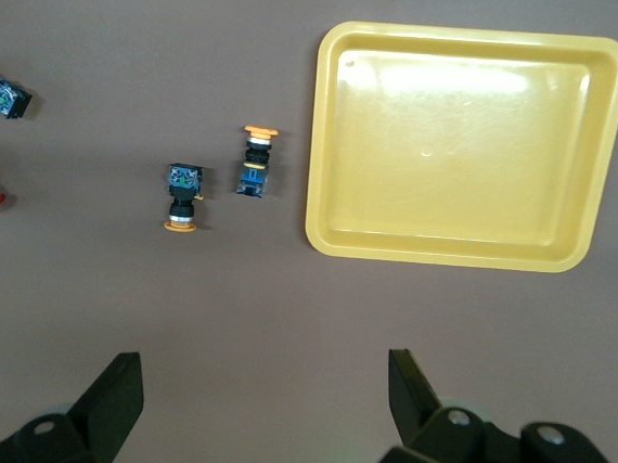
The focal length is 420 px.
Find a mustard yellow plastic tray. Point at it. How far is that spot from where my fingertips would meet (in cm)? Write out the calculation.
Where the fingertips would meet: at (265, 357), depth ~ 16.4 cm
Mustard yellow plastic tray: at (462, 142), depth ~ 49.1 cm
Forward = object depth - fingertip depth = 49.1 - 16.4 = 32.7 cm
Right of the fingertips ~ 21.0 cm
Down from the fingertips ~ -13.2 cm
Straight-line distance = sqrt(forward**2 + right**2 + down**2) = sqrt(32.7**2 + 21.0**2 + (-13.2)**2) = 41.0 cm
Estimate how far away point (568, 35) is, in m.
0.444
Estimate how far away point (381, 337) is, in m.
0.551
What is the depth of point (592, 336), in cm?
53.5
